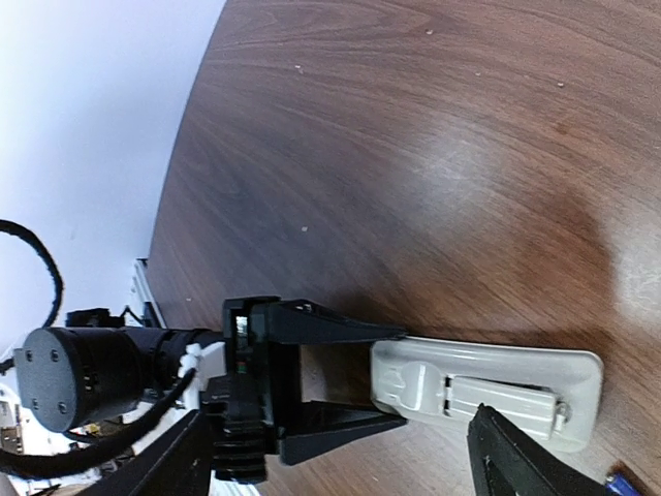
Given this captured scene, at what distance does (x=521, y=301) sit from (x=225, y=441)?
0.15 m

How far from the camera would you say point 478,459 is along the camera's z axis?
0.08 meters

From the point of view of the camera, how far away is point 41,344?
0.13 metres

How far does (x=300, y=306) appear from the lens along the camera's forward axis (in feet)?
0.65

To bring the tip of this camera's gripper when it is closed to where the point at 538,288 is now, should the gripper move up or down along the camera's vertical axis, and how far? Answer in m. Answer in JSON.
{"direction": "up", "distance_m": 0.033}

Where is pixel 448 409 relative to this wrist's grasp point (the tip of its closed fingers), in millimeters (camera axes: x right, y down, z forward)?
(57, 30, 70)

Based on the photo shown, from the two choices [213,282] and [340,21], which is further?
[213,282]

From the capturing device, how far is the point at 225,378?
0.13 meters

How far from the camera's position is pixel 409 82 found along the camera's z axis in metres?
0.21

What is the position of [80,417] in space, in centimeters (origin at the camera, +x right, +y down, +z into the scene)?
(-12.6, 8.4, 12.6)

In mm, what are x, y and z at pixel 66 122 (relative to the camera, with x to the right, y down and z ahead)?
(-420, -193, 411)

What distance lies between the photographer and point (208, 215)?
15.70 inches

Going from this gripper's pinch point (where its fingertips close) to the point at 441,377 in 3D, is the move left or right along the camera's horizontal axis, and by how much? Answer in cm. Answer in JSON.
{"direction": "right", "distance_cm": 5.3}

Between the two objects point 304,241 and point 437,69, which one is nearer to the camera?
point 437,69

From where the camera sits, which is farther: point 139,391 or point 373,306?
point 373,306

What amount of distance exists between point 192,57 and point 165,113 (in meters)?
0.10

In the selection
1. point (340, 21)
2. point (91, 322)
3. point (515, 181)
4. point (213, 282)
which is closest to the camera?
point (515, 181)

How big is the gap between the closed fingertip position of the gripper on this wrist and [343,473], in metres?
0.19

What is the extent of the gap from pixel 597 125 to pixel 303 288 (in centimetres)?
23.0

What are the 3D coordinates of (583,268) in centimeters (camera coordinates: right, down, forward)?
(11.8, 1.1, 13.9)

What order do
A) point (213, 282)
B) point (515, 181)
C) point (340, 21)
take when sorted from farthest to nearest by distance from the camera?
point (213, 282)
point (340, 21)
point (515, 181)

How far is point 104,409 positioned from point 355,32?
0.31m

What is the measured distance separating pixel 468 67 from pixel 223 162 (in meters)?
0.29

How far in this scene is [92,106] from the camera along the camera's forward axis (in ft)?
1.40

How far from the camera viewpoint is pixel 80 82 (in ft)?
1.30

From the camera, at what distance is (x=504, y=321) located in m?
0.17

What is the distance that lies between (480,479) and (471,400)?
0.254 ft
